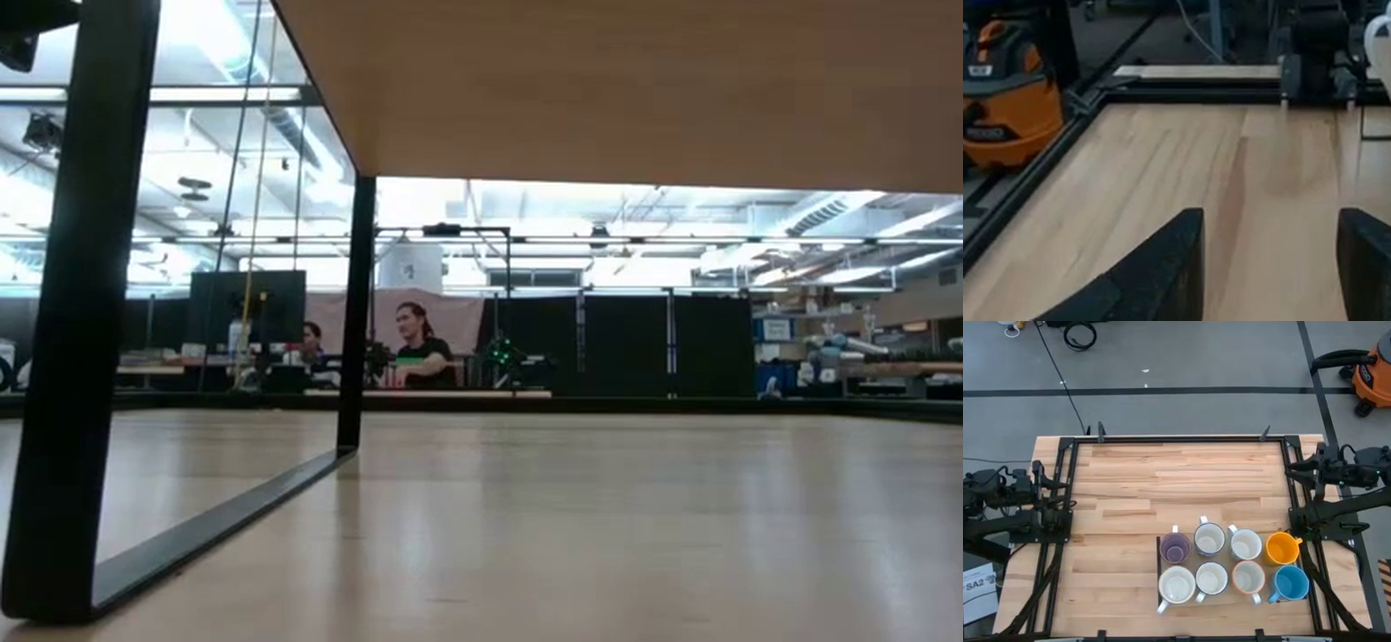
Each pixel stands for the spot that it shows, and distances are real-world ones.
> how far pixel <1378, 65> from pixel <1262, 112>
41.9 centimeters
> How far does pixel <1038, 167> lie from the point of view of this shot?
75.7 centimeters
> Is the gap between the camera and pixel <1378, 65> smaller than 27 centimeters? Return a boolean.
False
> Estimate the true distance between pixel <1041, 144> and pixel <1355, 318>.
250.2 centimeters
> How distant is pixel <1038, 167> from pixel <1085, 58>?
333.7 centimeters
